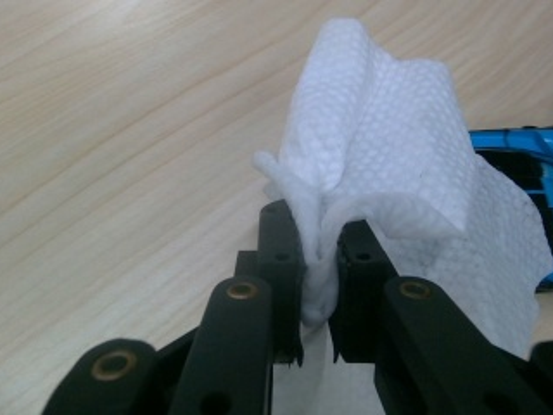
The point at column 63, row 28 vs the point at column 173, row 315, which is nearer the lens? The point at column 173, row 315.
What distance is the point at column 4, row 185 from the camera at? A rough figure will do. ~15 cm.
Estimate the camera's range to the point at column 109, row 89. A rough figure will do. ~17 cm.
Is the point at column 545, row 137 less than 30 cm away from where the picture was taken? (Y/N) Y.
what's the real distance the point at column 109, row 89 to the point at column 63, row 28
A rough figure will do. ~4 cm.
